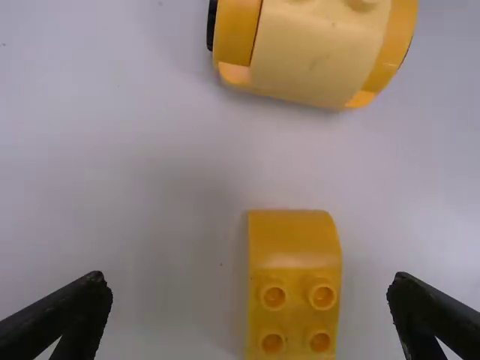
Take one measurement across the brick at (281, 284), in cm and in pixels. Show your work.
Real size: about 3.1 cm
Opposite edges: (248, 284), (341, 286)
Size in the image = sqrt((341 - 248)^2 + (286 - 284)^2) = 93 px
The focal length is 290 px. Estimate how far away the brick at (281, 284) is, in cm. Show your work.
Depth = focal length * real size / size in the image = 290 * 3.1 / 93 = 9.7 cm
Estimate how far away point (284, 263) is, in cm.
9.6
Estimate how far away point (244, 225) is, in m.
0.12
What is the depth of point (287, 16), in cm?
7.6
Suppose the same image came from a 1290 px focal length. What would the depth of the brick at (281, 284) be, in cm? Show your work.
Depth = focal length * real size / size in the image = 1290 * 3.1 / 93 = 43.0 cm
